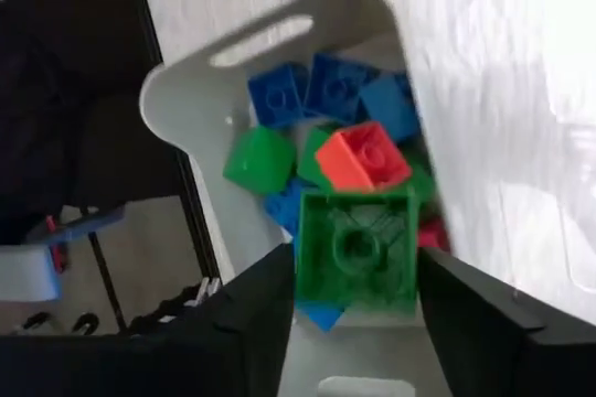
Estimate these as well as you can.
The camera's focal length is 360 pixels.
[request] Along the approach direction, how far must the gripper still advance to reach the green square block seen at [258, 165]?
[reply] Looks like 11.2 cm.
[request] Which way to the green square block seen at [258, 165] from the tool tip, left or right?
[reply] left
